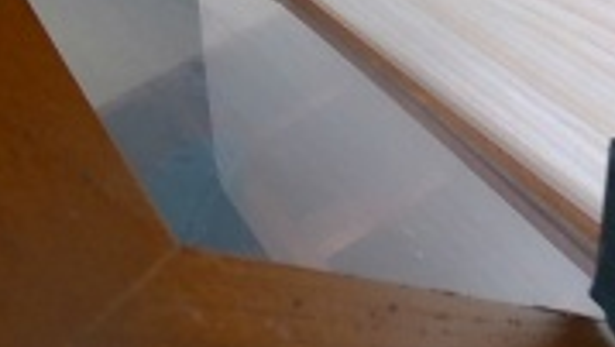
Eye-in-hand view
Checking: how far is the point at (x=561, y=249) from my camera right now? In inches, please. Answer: 10.9
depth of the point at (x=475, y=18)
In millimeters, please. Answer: 384
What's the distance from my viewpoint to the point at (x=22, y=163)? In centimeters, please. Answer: 6.7
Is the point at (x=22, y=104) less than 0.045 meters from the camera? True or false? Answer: false
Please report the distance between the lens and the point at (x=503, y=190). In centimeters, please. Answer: 30.4
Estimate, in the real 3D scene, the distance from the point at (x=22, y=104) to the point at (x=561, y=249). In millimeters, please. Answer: 239
